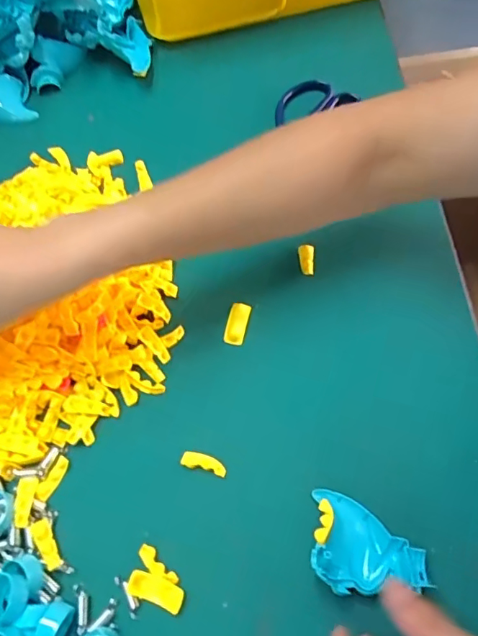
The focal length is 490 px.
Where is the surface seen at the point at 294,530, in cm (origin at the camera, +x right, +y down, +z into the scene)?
(3.5, 13.5, 31.1)

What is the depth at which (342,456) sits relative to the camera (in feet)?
1.097

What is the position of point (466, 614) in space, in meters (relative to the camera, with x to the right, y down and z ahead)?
(0.132, 0.173, 0.285)

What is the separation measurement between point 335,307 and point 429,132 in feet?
0.476

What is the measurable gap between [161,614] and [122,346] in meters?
0.172

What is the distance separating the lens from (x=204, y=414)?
0.342 meters

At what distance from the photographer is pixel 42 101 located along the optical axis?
0.473 meters

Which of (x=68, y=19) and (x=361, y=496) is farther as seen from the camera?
(x=68, y=19)

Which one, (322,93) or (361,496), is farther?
(322,93)

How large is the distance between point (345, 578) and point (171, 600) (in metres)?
0.103

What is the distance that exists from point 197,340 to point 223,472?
3.80 inches

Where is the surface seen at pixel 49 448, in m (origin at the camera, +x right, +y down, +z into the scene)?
(-0.128, 0.088, 0.330)

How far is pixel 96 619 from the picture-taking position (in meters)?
0.287

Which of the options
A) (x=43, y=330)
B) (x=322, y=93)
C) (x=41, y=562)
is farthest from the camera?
(x=322, y=93)

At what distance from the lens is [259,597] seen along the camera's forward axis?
292mm

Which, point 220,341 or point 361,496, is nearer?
point 361,496

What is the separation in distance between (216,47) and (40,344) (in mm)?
360

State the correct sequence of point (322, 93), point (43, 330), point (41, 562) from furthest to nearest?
point (322, 93)
point (43, 330)
point (41, 562)

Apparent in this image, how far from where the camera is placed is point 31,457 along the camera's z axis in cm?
32.3

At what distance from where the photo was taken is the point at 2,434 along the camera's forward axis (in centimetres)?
32.2

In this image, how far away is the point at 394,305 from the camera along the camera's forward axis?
374 millimetres

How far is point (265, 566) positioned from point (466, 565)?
0.398 ft

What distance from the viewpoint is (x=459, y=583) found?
29.3 cm
